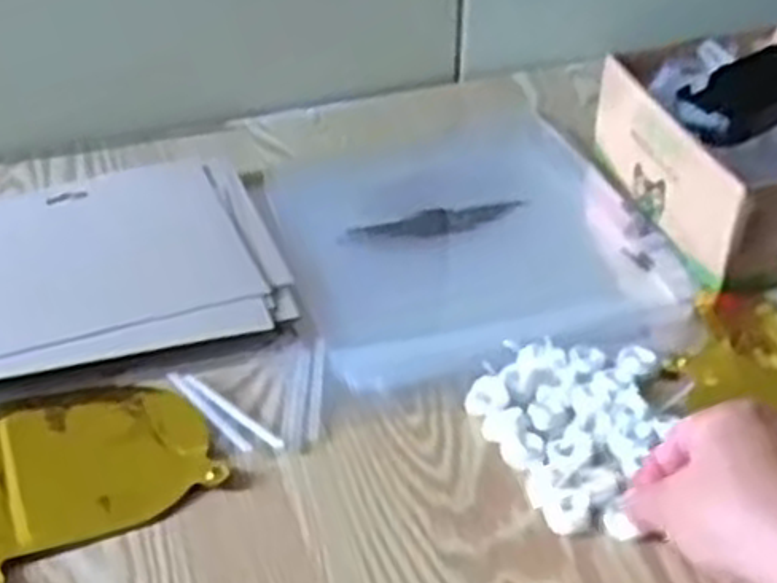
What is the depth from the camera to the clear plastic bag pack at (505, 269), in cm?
69.2
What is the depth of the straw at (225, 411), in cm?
57.7
